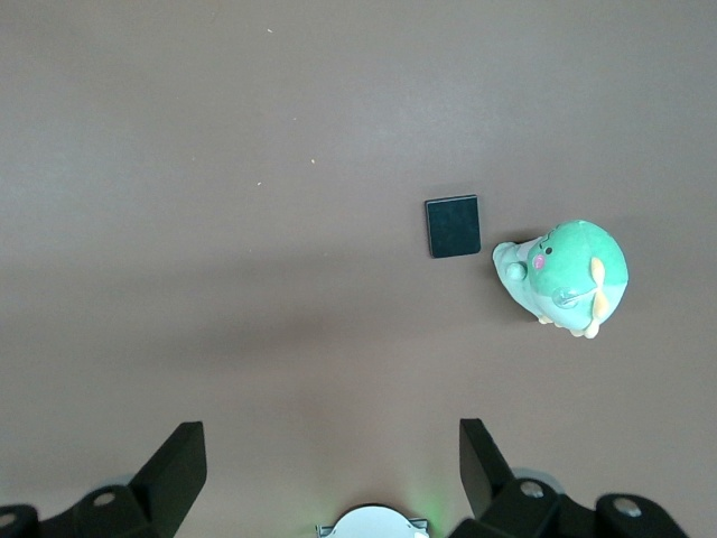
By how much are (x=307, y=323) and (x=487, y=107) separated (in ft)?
1.314

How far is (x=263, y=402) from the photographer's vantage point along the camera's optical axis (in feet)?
2.246

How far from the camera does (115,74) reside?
1.930ft

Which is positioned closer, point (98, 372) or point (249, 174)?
point (249, 174)

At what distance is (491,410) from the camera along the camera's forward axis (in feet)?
2.233

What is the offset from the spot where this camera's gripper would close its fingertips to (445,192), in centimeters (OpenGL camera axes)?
(12.9, 17.1, -44.9)

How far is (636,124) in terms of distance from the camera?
588mm

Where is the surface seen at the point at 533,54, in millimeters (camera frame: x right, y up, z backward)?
(230, 288, -573)

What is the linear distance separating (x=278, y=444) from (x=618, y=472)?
556 mm

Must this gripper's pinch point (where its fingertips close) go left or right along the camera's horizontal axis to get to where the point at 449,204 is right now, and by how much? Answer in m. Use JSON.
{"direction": "right", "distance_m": 0.135}

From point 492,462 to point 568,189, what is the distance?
0.577 meters

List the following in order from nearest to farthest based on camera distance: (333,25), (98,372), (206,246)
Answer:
(333,25) < (206,246) < (98,372)

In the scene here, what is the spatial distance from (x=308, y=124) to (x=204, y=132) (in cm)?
14.6

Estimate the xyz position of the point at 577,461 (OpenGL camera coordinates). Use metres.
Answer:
(0.350, -0.308, -0.696)

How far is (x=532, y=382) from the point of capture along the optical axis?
670mm

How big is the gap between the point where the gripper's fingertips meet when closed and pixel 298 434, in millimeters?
577

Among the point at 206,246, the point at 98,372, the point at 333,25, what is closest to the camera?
the point at 333,25

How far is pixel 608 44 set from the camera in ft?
1.863

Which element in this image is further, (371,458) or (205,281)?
(371,458)

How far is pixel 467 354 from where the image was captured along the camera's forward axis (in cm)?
66.2

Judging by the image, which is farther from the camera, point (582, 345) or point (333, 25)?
point (582, 345)

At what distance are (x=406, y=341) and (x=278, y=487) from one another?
0.331 m

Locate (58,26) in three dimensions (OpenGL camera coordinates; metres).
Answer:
(-0.406, 0.328, -0.578)

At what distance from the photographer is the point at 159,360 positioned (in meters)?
0.673

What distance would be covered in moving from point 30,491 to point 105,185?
1.775 feet

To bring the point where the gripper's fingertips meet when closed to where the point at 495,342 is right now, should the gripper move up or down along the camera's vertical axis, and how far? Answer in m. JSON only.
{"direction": "down", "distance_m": 0.049}

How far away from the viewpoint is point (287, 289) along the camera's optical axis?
0.646 m
